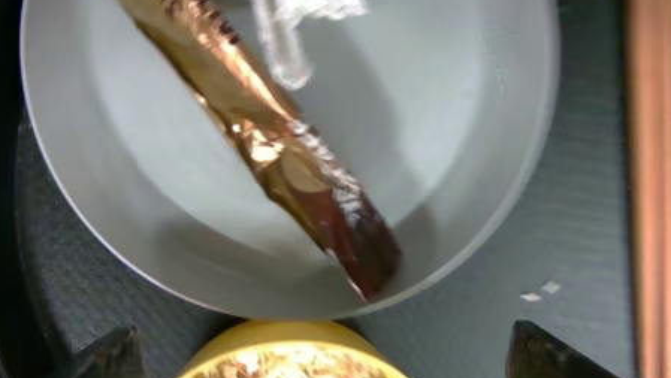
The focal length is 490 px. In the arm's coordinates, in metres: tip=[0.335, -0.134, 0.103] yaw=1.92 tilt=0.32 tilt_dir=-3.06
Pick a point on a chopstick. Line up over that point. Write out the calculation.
Chopstick: pixel (655, 111)
Going straight down, the gripper lands at: (306, 235)
Gap right in the picture ≈ 0.153 m
Gap up in the picture ≈ 0.048 m
Picture right, in the arm's axes = (cos(yaw), sin(yaw)) = (cos(1.92), sin(1.92)) = (-0.342, 0.940)
Picture up, in the arm's axes = (-sin(yaw), cos(yaw)) = (-0.940, -0.342)
Move = gap right × picture right + gap up × picture up = 0.153 × (-0.342, 0.940) + 0.048 × (-0.940, -0.342) = (-0.097, 0.127) m
Goal = tip + move = (0.335, -0.134) + (-0.097, 0.127) = (0.238, -0.007) m
Distance to move = √((-0.097)² + 0.127²) = 0.160 m
Lined up before the move (within 0.02 m)? 0.160 ≥ 0.02, so no
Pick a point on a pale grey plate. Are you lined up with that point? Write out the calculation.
Pale grey plate: pixel (426, 97)
Going straight down, the gripper lands at: (306, 235)
Gap right in the picture ≈ 0.050 m
Gap up in the picture ≈ 0.052 m
Picture right, in the arm's axes = (cos(yaw), sin(yaw)) = (cos(1.92), sin(1.92)) = (-0.342, 0.940)
Picture up, in the arm's axes = (-sin(yaw), cos(yaw)) = (-0.940, -0.342)
Move = gap right × picture right + gap up × picture up = 0.050 × (-0.342, 0.940) + 0.052 × (-0.940, -0.342) = (-0.066, 0.029) m
Goal = tip + move = (0.335, -0.134) + (-0.066, 0.029) = (0.269, -0.105) m
Distance to move = √((-0.066)² + 0.029²) = 0.072 m
Lined up (within 0.02 m)? 0.072 ≥ 0.02, so no
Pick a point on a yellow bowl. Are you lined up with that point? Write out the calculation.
Yellow bowl: pixel (254, 335)
Going straight down, the gripper lands at: (306, 235)
Gap right in the picture ≈ -0.020 m
Gap up in the picture ≈ -0.042 m
Picture right, in the arm's axes = (cos(yaw), sin(yaw)) = (cos(1.92), sin(1.92)) = (-0.342, 0.940)
Picture up, in the arm's axes = (-sin(yaw), cos(yaw)) = (-0.940, -0.342)
Move = gap right × picture right + gap up × picture up = -0.020 × (-0.342, 0.940) + (-0.042) × (-0.940, -0.342) = (0.046, -0.004) m
Goal = tip + move = (0.335, -0.134) + (0.046, -0.004) = (0.381, -0.138) m
Distance to move = √(0.046² + (-0.004)²) = 0.046 m
Lined up (within 0.02 m)? 0.046 ≥ 0.02, so no
